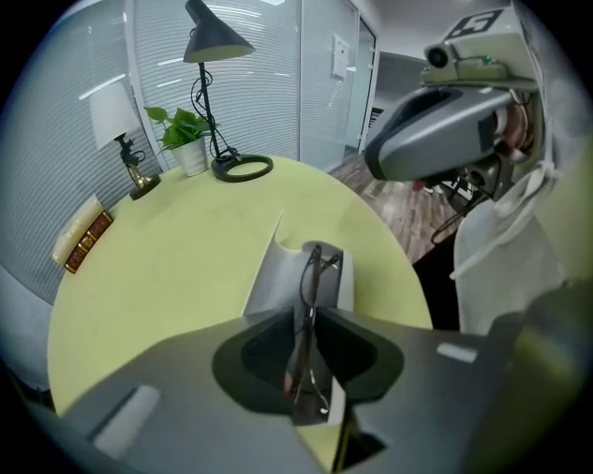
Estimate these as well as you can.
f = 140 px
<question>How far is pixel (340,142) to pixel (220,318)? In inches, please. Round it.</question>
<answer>That's roughly 89in.</answer>
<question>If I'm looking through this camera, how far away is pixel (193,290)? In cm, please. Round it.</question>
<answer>It's roughly 14cm from the lens.</answer>
